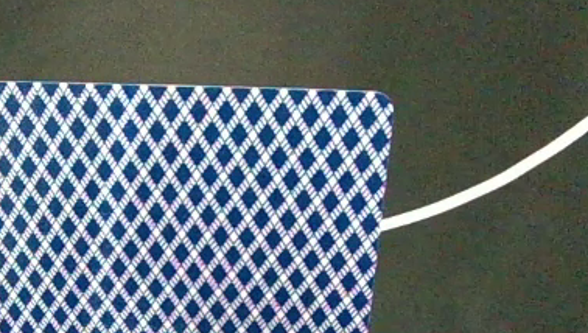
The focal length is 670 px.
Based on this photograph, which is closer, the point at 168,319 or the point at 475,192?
the point at 168,319

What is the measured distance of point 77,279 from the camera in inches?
3.99

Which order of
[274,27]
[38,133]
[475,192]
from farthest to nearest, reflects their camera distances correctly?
[475,192]
[274,27]
[38,133]

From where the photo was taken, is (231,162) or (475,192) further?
(475,192)

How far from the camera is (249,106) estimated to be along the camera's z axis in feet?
0.327

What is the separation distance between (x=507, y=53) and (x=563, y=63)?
0.017 metres

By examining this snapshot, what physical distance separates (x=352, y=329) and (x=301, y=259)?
0.014 metres

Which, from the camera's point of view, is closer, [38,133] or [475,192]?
[38,133]

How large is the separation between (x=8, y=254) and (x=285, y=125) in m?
0.048

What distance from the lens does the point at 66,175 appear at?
0.322 ft

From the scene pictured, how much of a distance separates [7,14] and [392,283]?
6.24 inches

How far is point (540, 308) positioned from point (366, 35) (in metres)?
0.118

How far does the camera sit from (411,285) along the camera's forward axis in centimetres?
24.6

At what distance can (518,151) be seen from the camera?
23.3cm

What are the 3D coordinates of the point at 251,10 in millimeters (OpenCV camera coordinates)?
(-14, -47, 211)

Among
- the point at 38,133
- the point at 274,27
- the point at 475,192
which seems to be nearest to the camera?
the point at 38,133

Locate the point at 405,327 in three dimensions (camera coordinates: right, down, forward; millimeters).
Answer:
(40, 59, 251)

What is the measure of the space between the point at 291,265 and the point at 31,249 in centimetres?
4.1

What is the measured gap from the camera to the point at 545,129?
0.232m

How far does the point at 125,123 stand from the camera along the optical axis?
0.323 feet

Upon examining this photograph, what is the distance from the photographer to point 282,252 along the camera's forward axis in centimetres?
10.3

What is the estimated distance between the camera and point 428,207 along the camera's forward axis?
0.237m

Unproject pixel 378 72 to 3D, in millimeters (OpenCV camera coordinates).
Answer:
(25, -28, 221)
